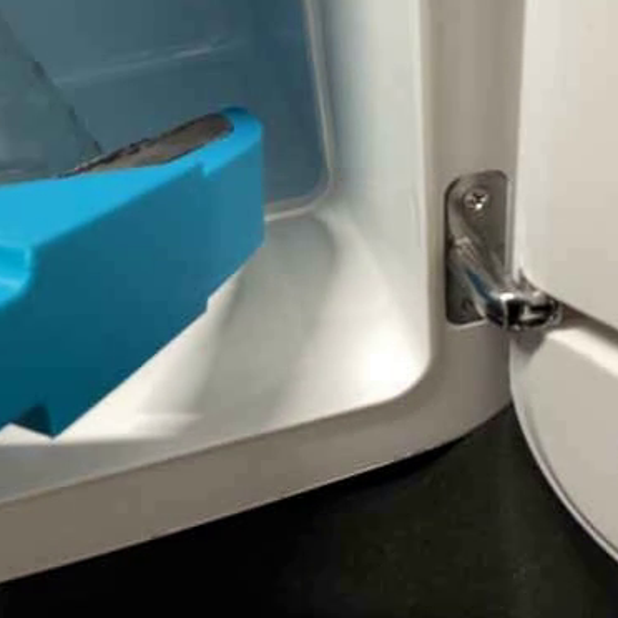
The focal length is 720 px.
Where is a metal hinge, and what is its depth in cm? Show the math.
Location: (489, 259)
Edges: (505, 173), (505, 328)
Apparent span = 328 - 173 = 155 px
Actual span ≈ 2.7 cm
Distance = focal length × actual span / apparent span = 720 × 2.7 / 155 = 12.5 cm
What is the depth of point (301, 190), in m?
0.218
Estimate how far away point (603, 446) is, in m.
0.128
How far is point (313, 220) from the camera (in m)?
0.210
